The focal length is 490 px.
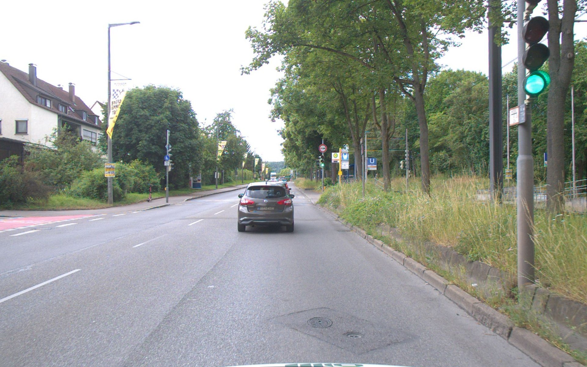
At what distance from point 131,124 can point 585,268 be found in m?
44.8

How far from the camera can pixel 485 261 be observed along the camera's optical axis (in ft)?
22.4

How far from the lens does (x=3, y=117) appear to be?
45.9 metres

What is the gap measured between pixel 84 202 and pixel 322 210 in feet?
45.3

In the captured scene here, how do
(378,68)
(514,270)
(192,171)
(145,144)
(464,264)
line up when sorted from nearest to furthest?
(514,270)
(464,264)
(378,68)
(145,144)
(192,171)

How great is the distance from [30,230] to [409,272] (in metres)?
14.0

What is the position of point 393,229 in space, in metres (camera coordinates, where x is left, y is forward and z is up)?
(-2.48, 12.93, -1.23)

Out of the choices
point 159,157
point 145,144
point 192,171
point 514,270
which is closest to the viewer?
point 514,270

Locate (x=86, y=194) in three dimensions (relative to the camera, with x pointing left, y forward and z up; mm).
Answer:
(13686, 31968, -835)

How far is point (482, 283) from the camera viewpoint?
6424 mm

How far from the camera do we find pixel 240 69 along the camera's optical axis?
1633 cm

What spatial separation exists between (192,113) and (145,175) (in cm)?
1030

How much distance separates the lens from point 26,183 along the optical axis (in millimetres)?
25458

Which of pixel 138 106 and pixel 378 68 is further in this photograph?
pixel 138 106

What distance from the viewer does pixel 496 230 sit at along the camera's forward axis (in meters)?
6.94

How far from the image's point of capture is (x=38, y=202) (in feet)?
87.3

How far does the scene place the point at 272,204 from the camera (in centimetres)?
1464

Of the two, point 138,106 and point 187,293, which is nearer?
point 187,293

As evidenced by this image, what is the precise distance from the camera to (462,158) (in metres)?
57.0

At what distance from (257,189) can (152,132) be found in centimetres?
3276

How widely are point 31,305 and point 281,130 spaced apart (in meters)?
61.8

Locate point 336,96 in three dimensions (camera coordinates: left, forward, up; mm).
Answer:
(-2370, 30654, 4961)

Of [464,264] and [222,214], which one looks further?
[222,214]
